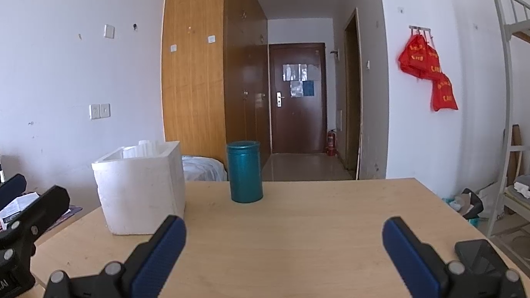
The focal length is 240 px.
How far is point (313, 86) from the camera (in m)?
4.124
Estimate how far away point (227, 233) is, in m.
0.438
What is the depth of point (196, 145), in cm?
190.4
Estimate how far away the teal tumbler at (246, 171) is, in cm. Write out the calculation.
True span ≈ 8.2 cm
Edges: (227, 173), (260, 170)
Span in pixels = sqrt((260 - 227)^2 + (173 - 170)^2) = 33 px
Depth = focal length * true span / span in pixels = 240 * 8.2 / 33 = 59.6 cm
